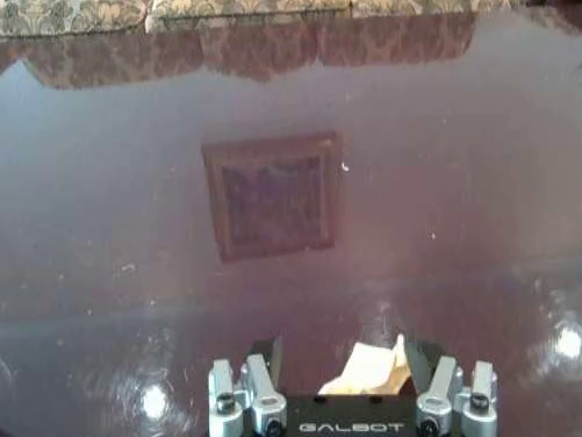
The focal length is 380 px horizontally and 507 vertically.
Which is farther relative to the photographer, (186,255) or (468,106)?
(468,106)

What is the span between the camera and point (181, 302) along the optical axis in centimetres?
28.6

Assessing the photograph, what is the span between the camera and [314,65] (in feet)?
1.97

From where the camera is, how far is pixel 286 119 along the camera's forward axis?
48.7 cm

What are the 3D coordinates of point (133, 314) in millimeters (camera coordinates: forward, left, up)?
(284, 115, -53)

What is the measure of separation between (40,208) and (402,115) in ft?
1.33

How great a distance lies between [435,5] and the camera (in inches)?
41.63

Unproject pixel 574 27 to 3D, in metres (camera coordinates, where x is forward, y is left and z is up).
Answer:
(0.660, -0.523, 0.265)

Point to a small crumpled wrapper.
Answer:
[368,369]

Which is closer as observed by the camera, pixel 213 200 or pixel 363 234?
pixel 363 234

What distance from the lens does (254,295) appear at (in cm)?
28.5

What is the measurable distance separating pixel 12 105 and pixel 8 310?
1.170ft

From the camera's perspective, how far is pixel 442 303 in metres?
0.27

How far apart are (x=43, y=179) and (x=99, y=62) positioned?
290 mm

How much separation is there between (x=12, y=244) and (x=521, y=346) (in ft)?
1.37

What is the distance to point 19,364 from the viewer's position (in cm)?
26.5

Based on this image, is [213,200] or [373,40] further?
[373,40]

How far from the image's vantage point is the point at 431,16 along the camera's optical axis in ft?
2.40
